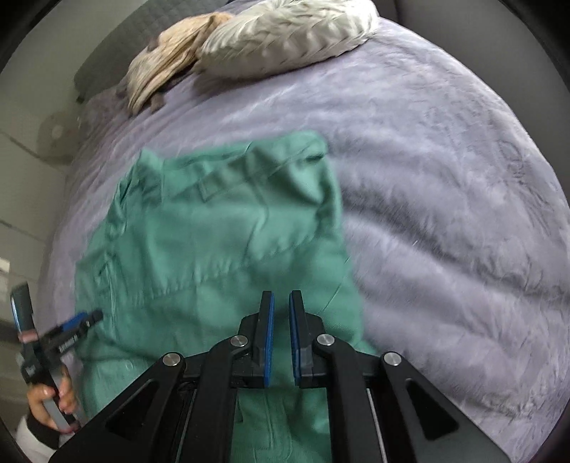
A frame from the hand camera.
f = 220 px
> Let me know the depth of the point at x=154, y=235. In m, please. Digits only.
0.221
> How far away does the point at x=302, y=64 sit from the point where this was shot, in m? Digits only.
0.258
> How far back is the point at x=180, y=77 relative to the point at x=279, y=383, as seen by the camera, in m? Digits only.
0.332
